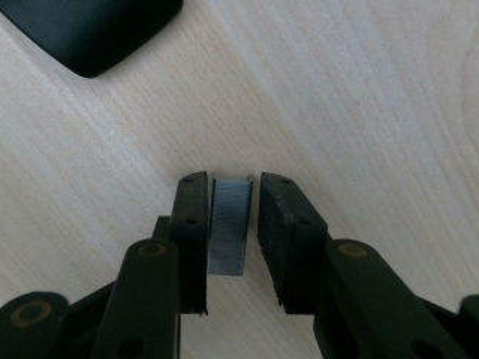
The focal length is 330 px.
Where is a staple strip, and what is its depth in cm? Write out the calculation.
Location: (231, 225)
Opposite edges: (225, 274), (233, 178)
Span in pixels = √((233 − 225)² + (274 − 178)²) = 96 px
Real span ≈ 2.9 cm
Depth = focal length × real span / span in pixels = 330 × 2.9 / 96 = 10.0 cm
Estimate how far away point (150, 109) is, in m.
0.108
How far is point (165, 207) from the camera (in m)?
0.116
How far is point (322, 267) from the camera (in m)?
0.071
